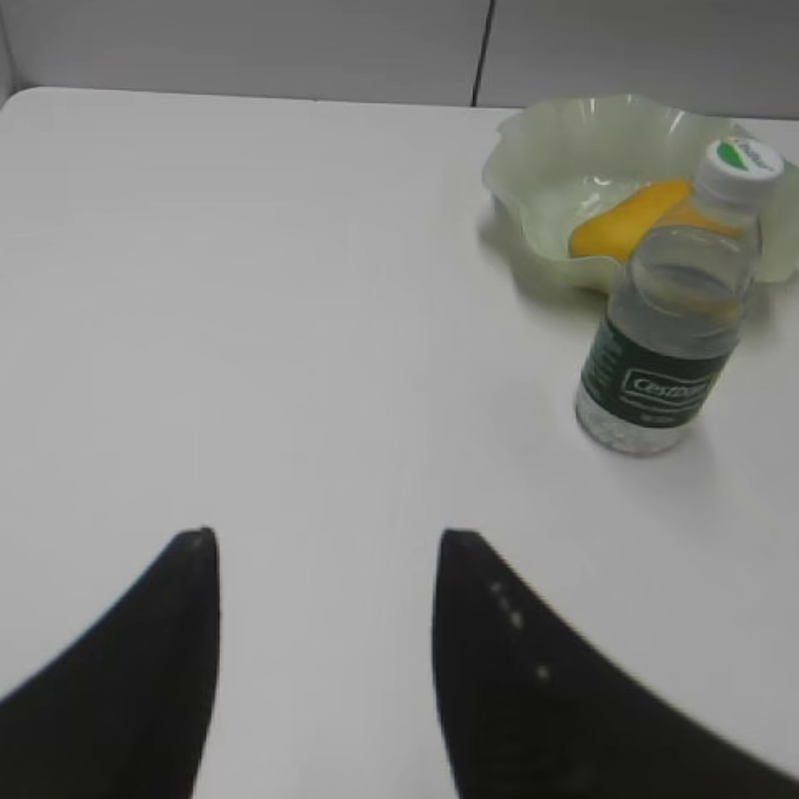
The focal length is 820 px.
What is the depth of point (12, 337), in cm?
49.6
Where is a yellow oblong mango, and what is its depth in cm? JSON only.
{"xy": [615, 232], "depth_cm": 51.3}
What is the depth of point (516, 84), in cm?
69.5
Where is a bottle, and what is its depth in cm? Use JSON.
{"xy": [666, 337], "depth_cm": 38.6}
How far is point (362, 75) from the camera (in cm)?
69.3
